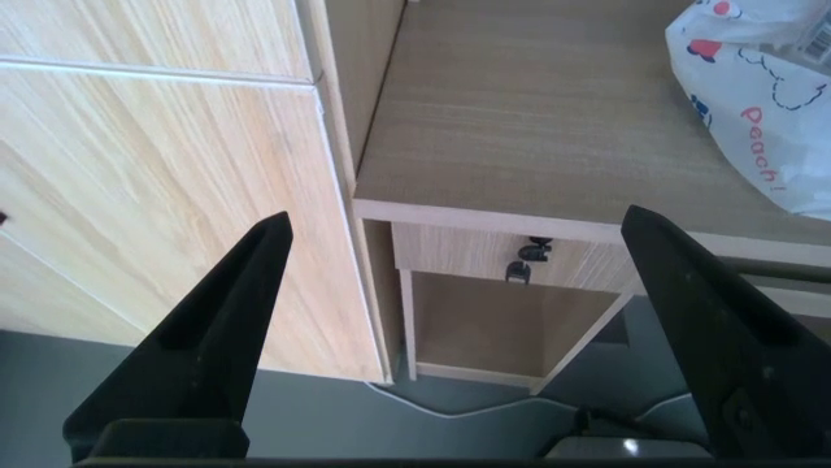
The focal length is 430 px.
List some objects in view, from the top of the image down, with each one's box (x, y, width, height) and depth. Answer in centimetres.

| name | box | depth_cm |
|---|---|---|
| white plastic bag | [666, 0, 165, 221] | 34.7 |
| wooden cabinet | [0, 0, 401, 382] | 35.8 |
| wooden desk | [354, 0, 477, 390] | 43.2 |
| wooden cabinet | [393, 222, 438, 169] | 96.0 |

